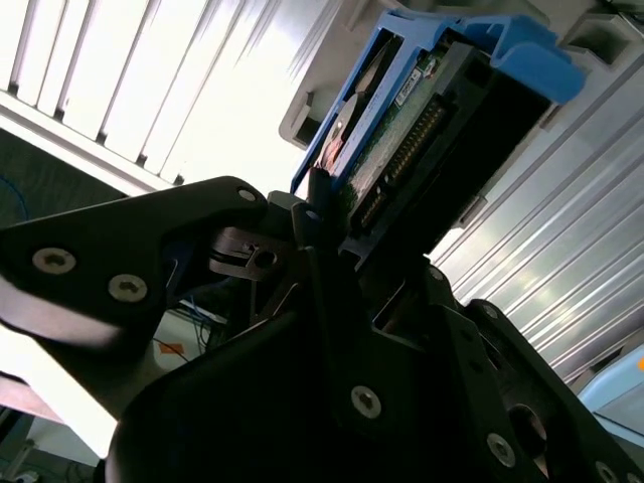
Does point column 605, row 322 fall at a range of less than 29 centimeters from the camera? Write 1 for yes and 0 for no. 0
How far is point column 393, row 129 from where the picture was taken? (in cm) About 12.5 centimeters from the camera.
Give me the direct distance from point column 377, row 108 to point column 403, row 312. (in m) roughly 0.074 meters
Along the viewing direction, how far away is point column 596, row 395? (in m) 0.494 meters.
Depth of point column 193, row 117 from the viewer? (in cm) It's roughly 36.3 centimeters from the lens.
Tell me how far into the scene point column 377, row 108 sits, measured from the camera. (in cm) Approximately 14.5 centimeters.
